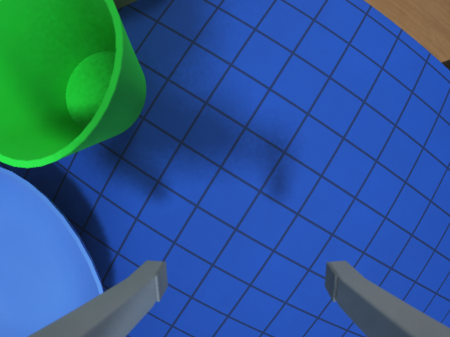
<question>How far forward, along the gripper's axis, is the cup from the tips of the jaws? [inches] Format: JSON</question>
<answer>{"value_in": 2.0}</answer>
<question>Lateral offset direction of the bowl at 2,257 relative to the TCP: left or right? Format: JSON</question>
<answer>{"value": "left"}</answer>
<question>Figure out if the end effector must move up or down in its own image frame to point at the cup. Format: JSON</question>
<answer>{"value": "up"}</answer>
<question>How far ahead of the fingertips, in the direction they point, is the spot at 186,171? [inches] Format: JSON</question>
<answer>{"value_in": 3.2}</answer>
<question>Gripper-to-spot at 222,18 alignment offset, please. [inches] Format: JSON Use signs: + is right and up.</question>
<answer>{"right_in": -0.7, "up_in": 5.6}</answer>
